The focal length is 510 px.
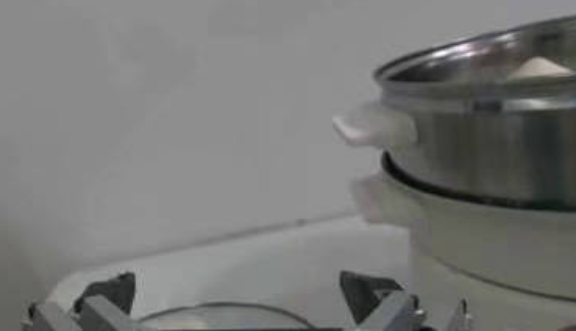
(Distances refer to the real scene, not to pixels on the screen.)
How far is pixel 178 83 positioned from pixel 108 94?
96mm

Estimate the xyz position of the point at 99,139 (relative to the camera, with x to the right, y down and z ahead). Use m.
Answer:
(-0.258, -0.035, 0.670)

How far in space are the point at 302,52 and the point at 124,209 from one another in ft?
1.062

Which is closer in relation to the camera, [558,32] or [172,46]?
[558,32]

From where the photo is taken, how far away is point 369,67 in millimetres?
681

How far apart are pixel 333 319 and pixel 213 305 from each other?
133 millimetres

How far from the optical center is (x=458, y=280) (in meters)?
0.361

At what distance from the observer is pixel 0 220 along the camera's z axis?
2.244 ft

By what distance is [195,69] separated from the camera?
2.166 feet

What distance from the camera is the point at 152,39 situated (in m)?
0.645

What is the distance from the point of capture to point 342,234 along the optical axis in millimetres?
671

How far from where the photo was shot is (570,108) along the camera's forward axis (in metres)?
0.274

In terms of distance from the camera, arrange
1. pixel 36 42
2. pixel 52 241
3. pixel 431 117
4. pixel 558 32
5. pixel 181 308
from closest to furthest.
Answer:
pixel 431 117 → pixel 558 32 → pixel 181 308 → pixel 36 42 → pixel 52 241

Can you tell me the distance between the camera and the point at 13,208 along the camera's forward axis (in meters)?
0.681

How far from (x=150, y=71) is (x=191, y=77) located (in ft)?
0.177

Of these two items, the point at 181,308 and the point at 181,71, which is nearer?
the point at 181,308

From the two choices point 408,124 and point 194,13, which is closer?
point 408,124

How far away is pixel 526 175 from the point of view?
30.0cm

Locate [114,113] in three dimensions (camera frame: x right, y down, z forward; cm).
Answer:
(-23.3, -7.0, 66.3)

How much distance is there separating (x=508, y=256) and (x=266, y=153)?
411mm

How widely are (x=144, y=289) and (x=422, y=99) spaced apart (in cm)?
42.2

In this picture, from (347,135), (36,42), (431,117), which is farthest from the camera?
(36,42)

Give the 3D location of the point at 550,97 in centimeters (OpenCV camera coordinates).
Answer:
(13.0, -3.4, 27.7)
